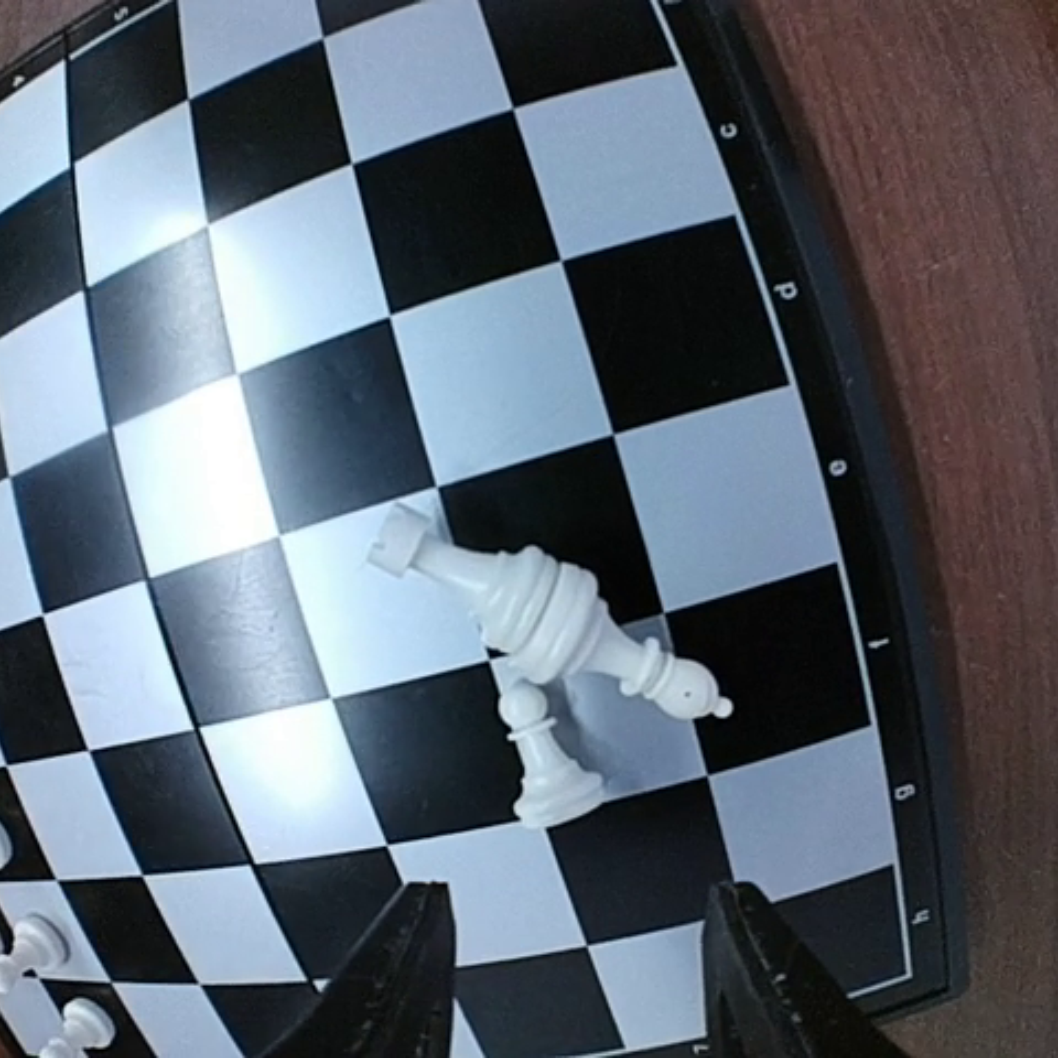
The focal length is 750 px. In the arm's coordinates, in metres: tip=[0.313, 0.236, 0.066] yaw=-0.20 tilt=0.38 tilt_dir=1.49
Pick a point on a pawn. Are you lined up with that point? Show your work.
Pawn: pixel (563, 792)
Spot straight below the gripper: (588, 811)
Error right in the picture ≈ -0.003 m
Error up in the picture ≈ 0.010 m
Picture right, in the arm's axes = (cos(yaw), sin(yaw)) = (cos(-0.20), sin(-0.20)) = (0.980, -0.199)
Picture up, in the arm's axes = (-sin(yaw), cos(yaw)) = (0.199, 0.980)
Move = error right * picture right + error up * picture up = -0.003 * (0.980, -0.199) + 0.010 * (0.199, 0.980) = (-0.001, 0.010) m
Target = tip + move = (0.313, 0.236) + (-0.001, 0.010) = (0.312, 0.246) m
Length of the move = sqrt((-0.001)^2 + 0.010^2) = 0.010 m
Lined up (within 0.02 m)? 0.010 < 0.02, so yes
